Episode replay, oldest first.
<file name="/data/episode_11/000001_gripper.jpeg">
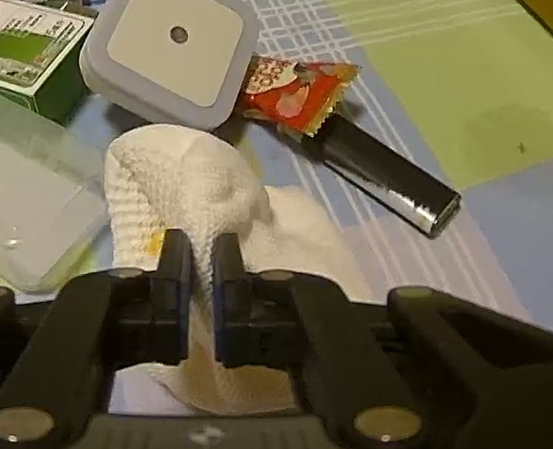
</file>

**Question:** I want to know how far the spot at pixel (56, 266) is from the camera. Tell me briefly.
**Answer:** Roughly 22.6cm from the viewpoint.

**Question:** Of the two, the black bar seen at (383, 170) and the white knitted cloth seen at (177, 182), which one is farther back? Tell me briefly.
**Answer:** The black bar is further away.

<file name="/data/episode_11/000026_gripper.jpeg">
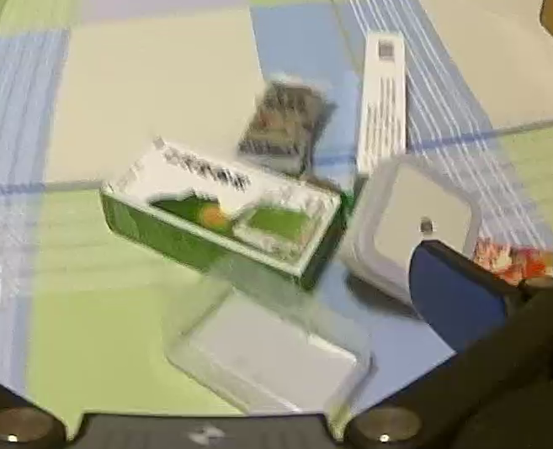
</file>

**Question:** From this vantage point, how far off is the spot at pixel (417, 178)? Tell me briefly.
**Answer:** 30.5cm.

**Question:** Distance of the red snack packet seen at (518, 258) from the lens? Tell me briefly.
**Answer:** 31.0cm.

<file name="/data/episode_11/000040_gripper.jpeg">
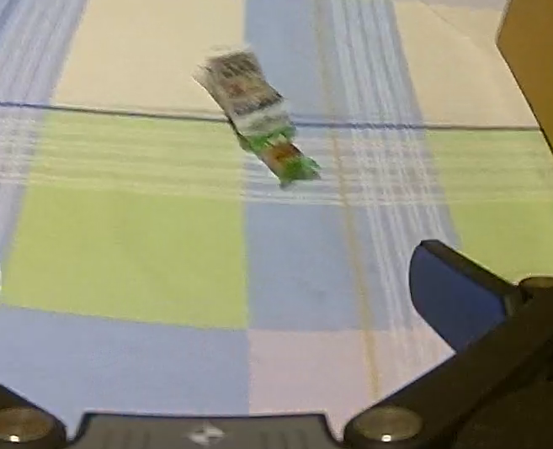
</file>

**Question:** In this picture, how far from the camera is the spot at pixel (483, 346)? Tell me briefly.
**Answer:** 8.4cm from the camera.

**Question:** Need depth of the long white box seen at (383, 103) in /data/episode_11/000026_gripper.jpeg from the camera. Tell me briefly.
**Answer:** The camera is 36.3cm from the long white box seen at (383, 103) in /data/episode_11/000026_gripper.jpeg.

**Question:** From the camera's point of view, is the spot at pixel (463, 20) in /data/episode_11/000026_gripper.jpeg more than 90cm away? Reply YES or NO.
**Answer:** NO

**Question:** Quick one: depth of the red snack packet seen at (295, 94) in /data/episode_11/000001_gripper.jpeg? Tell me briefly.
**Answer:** Close to 25.5cm.

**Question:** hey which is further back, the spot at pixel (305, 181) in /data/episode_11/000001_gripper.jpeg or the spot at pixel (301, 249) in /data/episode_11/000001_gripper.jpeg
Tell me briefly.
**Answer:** I'd go with the spot at pixel (305, 181) in /data/episode_11/000001_gripper.jpeg.

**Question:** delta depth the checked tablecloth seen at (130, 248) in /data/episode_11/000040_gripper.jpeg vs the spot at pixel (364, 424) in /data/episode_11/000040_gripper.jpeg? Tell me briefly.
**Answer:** I'd say 32.2cm.

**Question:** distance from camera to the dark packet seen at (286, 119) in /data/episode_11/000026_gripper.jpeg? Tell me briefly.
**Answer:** It's 37.5cm away.

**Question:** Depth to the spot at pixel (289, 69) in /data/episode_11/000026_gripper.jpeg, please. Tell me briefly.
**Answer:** Close to 44.2cm.

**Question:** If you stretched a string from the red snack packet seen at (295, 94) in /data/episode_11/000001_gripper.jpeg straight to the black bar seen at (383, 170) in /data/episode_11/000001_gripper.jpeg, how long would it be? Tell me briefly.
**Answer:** Somewhere around 4.8cm.

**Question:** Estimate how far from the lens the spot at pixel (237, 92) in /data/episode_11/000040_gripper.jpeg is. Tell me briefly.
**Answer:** 45.5cm from the camera.

